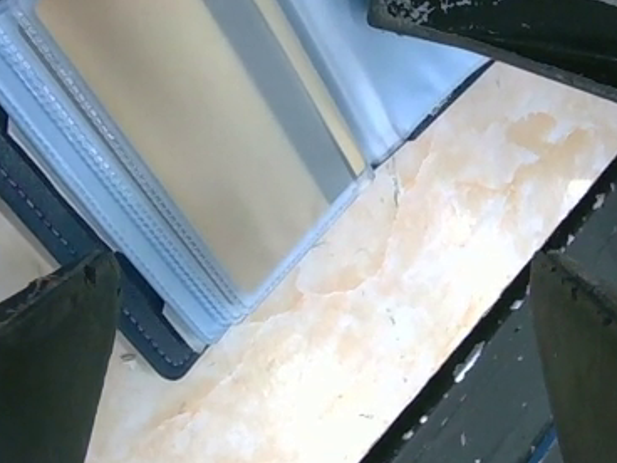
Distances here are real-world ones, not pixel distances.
direct distance pixel (155, 447)–pixel (398, 351): 8.8 cm
distance camera to pixel (155, 447): 19.3 cm
depth reading for pixel (180, 155): 17.2 cm
camera range to pixel (376, 374): 24.0 cm
pixel (398, 351) vs pixel (76, 311) depth delta: 11.7 cm
camera proximity pixel (408, 346) vs pixel (411, 59): pixel (411, 59)
